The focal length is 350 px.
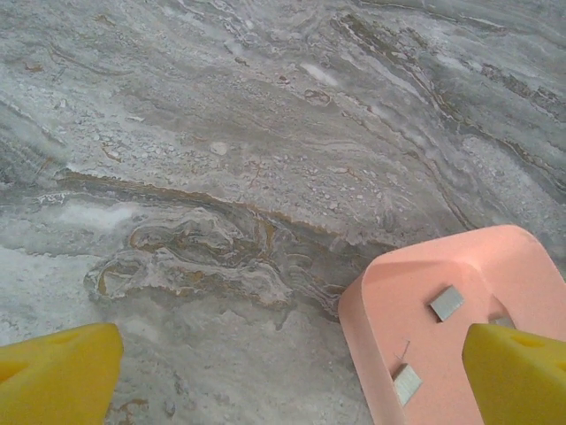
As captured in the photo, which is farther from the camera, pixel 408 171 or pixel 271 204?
pixel 408 171

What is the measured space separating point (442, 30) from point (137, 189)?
0.353 m

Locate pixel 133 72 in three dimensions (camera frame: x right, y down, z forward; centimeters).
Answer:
(-10.2, -9.4, 22.9)

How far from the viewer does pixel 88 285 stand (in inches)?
6.61

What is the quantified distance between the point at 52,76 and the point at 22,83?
0.016 metres

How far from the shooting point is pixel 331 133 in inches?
10.09

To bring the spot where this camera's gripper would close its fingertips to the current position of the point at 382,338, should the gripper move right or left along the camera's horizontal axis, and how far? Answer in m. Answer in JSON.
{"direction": "right", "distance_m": 0.053}

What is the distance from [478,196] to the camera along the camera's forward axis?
27.3 centimetres

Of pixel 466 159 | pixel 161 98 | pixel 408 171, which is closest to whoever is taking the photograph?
pixel 161 98

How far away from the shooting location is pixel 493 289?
230 millimetres

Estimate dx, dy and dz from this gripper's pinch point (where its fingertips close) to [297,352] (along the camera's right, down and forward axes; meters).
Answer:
(0.004, 0.039, 0.090)

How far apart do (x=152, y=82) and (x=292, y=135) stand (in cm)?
10.0

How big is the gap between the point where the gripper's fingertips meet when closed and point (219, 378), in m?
0.093

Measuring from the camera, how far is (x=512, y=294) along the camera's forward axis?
0.723ft

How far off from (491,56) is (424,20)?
0.082 metres

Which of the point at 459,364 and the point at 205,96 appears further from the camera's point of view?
the point at 205,96

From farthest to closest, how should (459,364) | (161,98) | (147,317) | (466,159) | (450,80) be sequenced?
(450,80) → (466,159) → (161,98) → (459,364) → (147,317)

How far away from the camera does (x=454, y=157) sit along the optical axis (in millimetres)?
284

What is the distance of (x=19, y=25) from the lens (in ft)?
0.721

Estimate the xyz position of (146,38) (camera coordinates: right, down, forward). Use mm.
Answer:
(-100, -124, 245)

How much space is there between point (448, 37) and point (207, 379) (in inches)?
15.40

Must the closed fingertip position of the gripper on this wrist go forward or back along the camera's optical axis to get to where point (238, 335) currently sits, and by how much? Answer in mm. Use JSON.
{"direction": "forward", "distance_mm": 85}

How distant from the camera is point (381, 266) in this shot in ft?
0.695

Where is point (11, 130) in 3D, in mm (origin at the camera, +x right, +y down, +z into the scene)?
(-153, -45, 189)

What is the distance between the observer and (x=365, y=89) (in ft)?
0.945

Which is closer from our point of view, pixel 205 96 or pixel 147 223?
pixel 147 223

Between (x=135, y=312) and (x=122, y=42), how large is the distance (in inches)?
7.27
